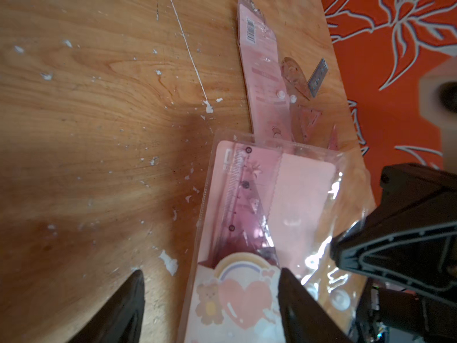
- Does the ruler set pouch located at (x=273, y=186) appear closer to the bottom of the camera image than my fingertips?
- No.
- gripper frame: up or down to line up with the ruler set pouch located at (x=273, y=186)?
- Move the gripper up.
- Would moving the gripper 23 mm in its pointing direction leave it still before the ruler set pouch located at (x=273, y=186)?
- yes
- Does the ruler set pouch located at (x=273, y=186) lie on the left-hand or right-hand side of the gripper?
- Easy: right.
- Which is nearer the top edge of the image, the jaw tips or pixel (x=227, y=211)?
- Pixel (x=227, y=211) is nearer the top of the image than the jaw tips.
